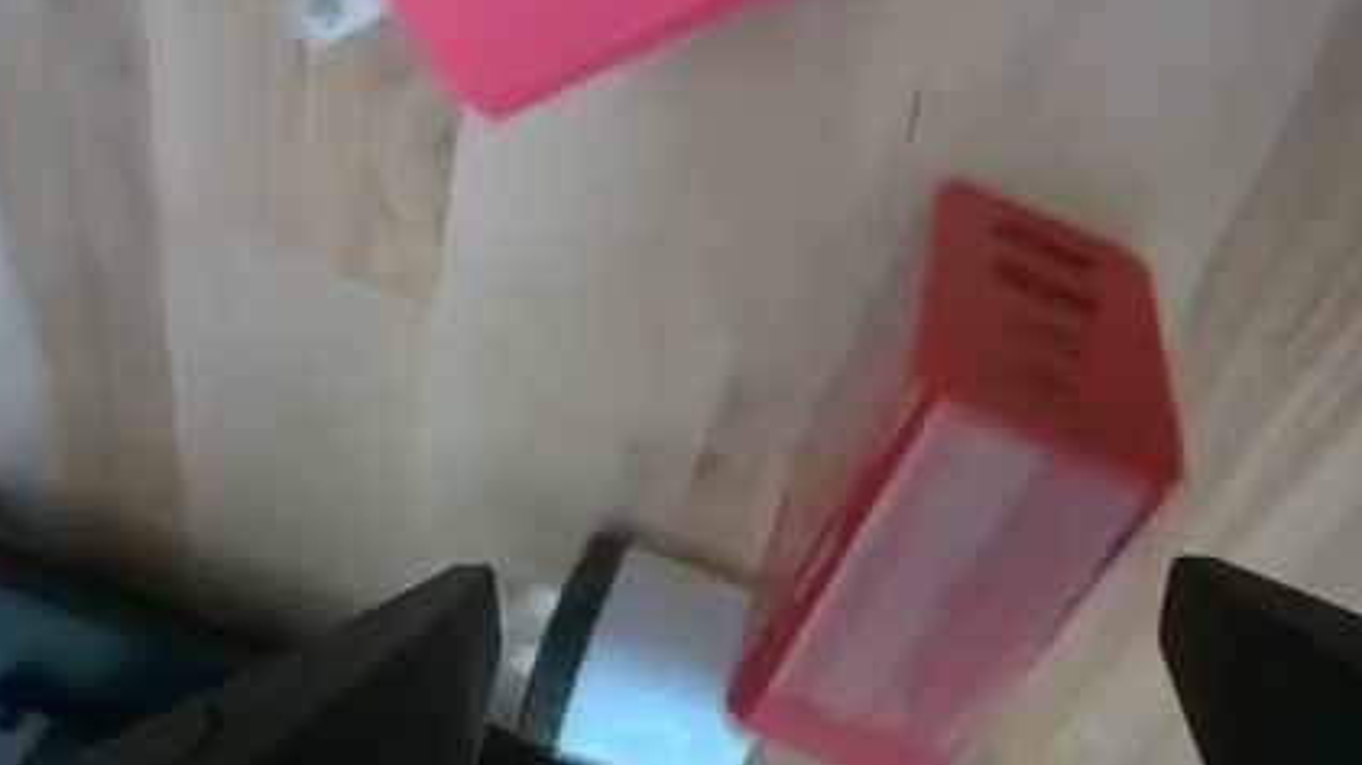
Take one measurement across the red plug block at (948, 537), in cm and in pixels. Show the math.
Physical size ≈ 7.0 cm
Opposite edges: (828, 761), (1107, 245)
Size in the image = √((1107 − 828)² + (761 − 245)²) = 587 px
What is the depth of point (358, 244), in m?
0.155
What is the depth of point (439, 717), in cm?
9.0
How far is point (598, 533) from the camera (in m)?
0.180
